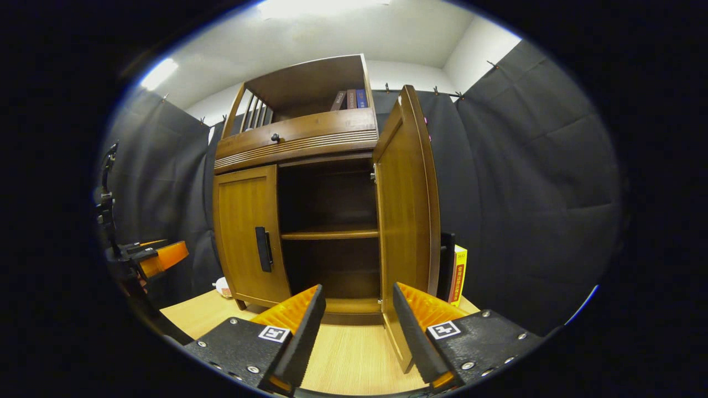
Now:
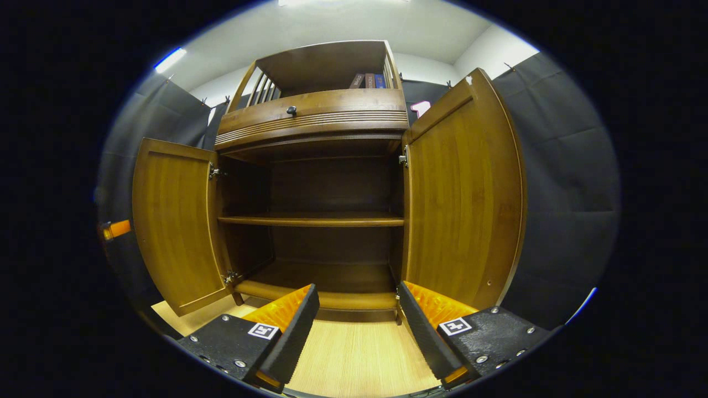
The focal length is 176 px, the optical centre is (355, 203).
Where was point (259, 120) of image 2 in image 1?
[249, 147]
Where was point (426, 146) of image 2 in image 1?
[385, 164]
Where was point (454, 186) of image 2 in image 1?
[399, 201]
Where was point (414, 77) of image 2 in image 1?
[401, 87]
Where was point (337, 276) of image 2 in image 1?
[331, 284]
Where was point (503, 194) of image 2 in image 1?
[421, 211]
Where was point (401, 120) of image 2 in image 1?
[372, 139]
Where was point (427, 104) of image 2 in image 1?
hidden
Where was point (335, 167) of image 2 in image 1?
[326, 183]
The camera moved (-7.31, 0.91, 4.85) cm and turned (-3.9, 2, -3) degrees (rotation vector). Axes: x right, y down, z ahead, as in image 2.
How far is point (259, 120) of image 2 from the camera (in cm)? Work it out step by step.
In image 1: (249, 147)
Lens distortion: too large to triangulate
Estimated depth ≈ 41.0 cm
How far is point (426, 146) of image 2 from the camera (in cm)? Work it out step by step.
In image 1: (385, 164)
Lens distortion: too large to triangulate
Estimated depth ≈ 27.6 cm
